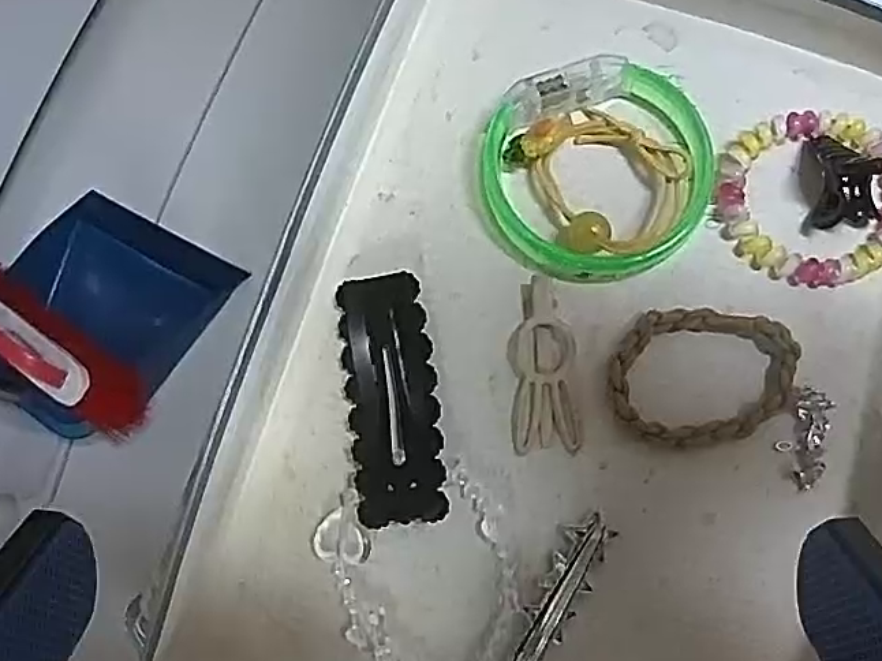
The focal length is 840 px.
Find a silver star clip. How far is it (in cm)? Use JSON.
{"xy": [553, 605], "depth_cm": 24.4}
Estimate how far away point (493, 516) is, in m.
0.255
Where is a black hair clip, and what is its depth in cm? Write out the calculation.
Position in the image: (389, 400)
Opposite edges: (380, 275), (404, 525)
Apparent size = √((404 − 380)² + (525 − 275)²) = 251 px
True size ≈ 8.0 cm
Depth = focal length × true size ÷ apparent size = 840 × 8.0 ÷ 251 = 26.8 cm
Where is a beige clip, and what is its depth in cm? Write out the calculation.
Position in the image: (544, 387)
Opposite edges: (538, 277), (547, 446)
Apparent size = √((547 − 538)² + (446 − 277)²) = 169 px
True size ≈ 5.4 cm
Depth = focal length × true size ÷ apparent size = 840 × 5.4 ÷ 169 = 26.8 cm
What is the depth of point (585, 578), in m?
0.247
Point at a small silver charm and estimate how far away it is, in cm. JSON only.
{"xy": [806, 439], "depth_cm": 24.9}
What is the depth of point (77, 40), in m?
0.999
